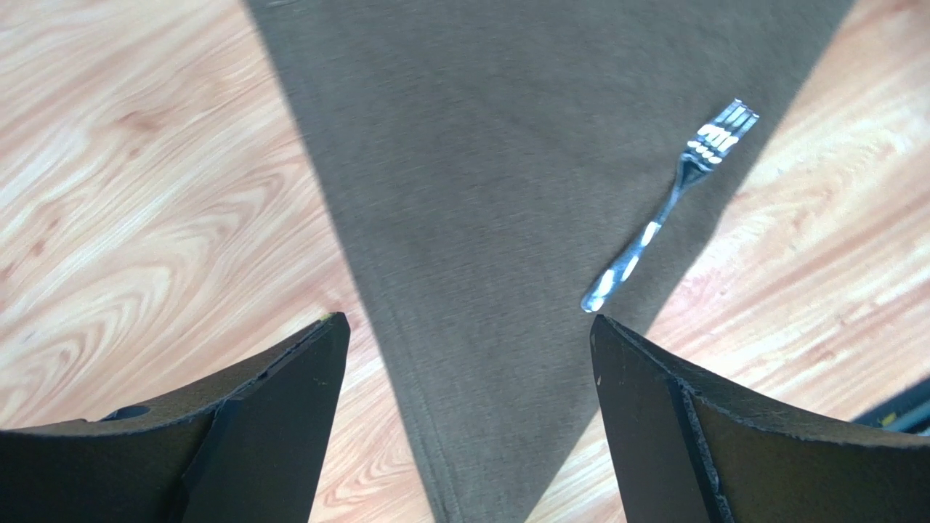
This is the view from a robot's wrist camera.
1. Along the gripper's forward direction, how far do the fingertips have left to the cloth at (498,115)? Use a full sentence.
Moving straight along its axis, the tool tip reaches the level of the cloth after 19.5 cm.
2. Distance from the jaw tips to the slim silvery metal fork along the approach axis? Use a full sentence.
The approach depth from the fingertips to the slim silvery metal fork is about 18.5 cm.
3. The gripper must shift which way to line up with the cloth, left or right? Use a full sentence.
Horizontally, the cloth is offset from the gripper to the right.
